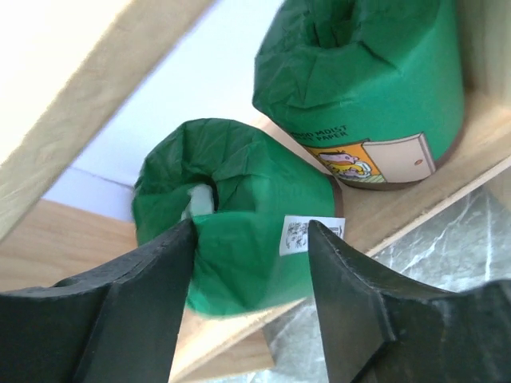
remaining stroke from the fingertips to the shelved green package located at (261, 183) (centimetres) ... 1.8
